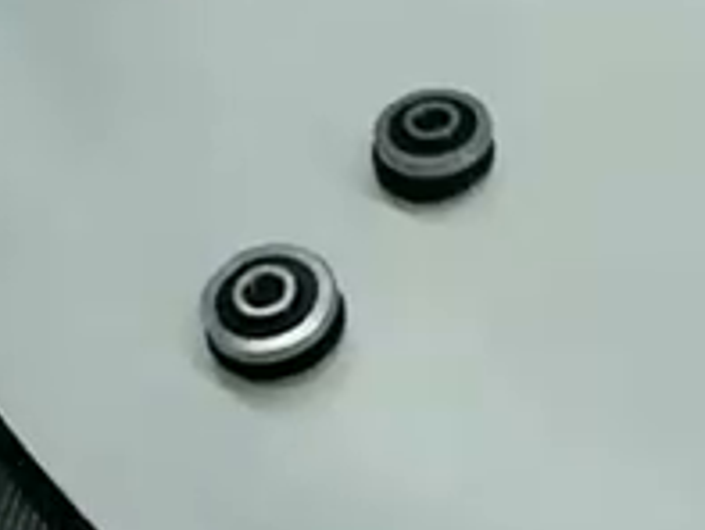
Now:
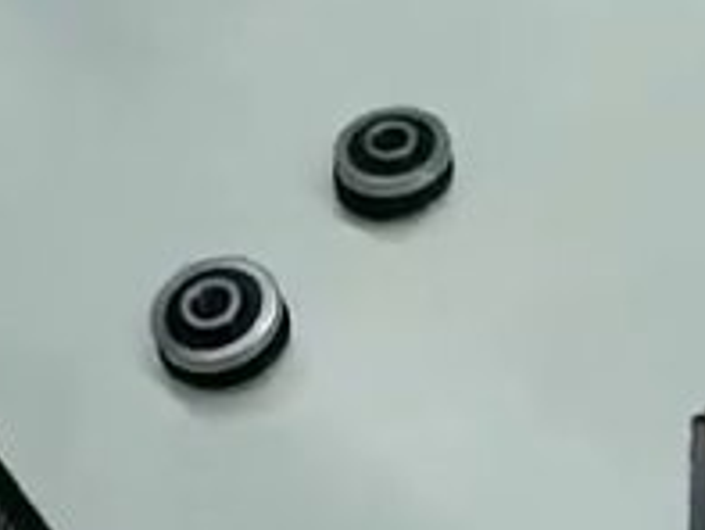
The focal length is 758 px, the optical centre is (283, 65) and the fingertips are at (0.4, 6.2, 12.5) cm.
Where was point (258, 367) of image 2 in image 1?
[315, 357]
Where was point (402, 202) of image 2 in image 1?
[445, 183]
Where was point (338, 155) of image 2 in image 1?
[377, 137]
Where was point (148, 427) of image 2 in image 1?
[204, 423]
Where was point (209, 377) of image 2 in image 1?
[264, 369]
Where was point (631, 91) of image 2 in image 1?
[659, 69]
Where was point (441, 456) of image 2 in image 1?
[511, 439]
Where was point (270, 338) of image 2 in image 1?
[326, 327]
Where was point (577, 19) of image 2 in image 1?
[598, 1]
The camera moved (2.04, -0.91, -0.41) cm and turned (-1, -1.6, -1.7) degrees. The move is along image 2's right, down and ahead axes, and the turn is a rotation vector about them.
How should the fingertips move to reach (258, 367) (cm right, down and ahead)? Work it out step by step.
Same point in image 1: (315, 357)
Lens distortion: noticeable, but triangulation still works here
Corrected for the turn = (315, 357) rotated by (1, 1.6, 1.7) degrees = (328, 343)
Parallax in x = 328 - 258 = 70 px
Pixels from centre = 328 - 283 = 45 px
Depth = (focal length · move right - pixels from centre · move ahead) / parallax = (758 · 2.04 - 45 · (-0.41)) / 70 = (1546.32 - (-18.45)) / 70 = 1564.77 / 70 = 22.4 cm
Right of the camera ≈ -0.8 cm
Down from the camera ≈ 9.5 cm
From the fingertips = (right, down, depth) - fingertips = (-0.8, 9.5, 22.4) - (0.4, 6.2, 12.5) = (-1.2, 3.3, 9.9) cm
Between the fingers? no
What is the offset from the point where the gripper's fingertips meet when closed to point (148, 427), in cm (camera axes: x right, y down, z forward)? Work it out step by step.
Same point in image 1: (204, 423)
Lens distortion: too large to triangulate
Depth ≈ 21.2 cm
Right of the camera ≈ -4.2 cm
Down from the camera ≈ 11.2 cm
From the fingertips = (right, down, depth) - fingertips = (-4.2, 11.2, 21.2) - (0.4, 6.2, 12.5) = (-4.6, 5.0, 8.7) cm
Between the fingers? no
